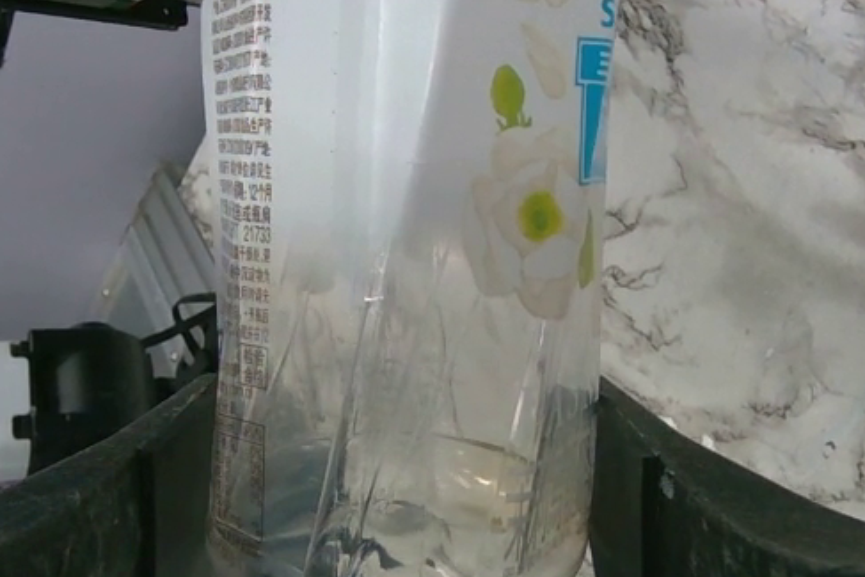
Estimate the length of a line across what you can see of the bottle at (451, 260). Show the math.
Actual size ~ 5.3 cm
Opposite edges: (217, 260), (599, 260)
Size in the image = 599 - 217 = 382 px
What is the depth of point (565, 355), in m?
0.108
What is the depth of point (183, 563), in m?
0.117
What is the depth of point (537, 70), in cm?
9.8
